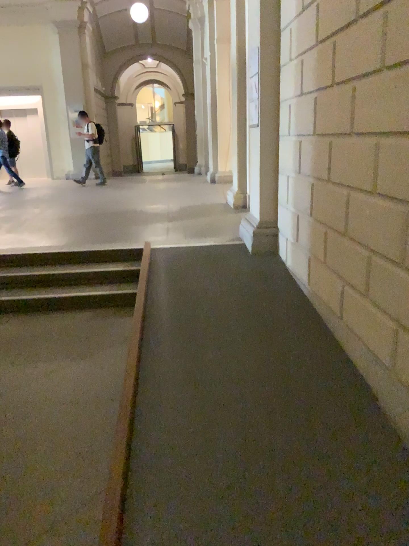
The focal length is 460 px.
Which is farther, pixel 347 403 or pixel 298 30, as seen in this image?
pixel 298 30

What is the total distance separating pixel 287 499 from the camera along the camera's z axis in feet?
5.81

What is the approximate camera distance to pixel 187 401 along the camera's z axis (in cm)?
235

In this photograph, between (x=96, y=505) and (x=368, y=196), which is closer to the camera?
(x=96, y=505)

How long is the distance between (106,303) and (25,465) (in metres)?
2.17

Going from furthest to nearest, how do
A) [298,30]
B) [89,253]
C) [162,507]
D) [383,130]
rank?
1. [89,253]
2. [298,30]
3. [383,130]
4. [162,507]

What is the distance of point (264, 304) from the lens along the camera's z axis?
3359 mm

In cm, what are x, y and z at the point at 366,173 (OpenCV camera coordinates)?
(83, -48, 231)

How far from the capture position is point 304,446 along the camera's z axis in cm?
203

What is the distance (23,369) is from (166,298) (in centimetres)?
112

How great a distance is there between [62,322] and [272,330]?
1885 millimetres

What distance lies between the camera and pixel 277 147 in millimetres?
4184

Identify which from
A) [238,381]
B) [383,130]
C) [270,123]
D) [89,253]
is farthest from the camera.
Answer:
[89,253]

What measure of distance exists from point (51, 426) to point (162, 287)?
149 cm

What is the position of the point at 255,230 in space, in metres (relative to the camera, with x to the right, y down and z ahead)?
(0.53, -0.37, 4.61)

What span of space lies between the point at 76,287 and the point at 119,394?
189 centimetres

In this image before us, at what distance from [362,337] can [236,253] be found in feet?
6.83

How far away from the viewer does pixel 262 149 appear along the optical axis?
4496 millimetres

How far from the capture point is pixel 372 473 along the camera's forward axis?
1869 millimetres

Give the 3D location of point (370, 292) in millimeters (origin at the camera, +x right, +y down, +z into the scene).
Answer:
(846, 128, 2305)

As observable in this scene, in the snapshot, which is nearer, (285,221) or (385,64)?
(385,64)

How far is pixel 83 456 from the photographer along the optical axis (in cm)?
221

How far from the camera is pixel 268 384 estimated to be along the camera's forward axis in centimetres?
246
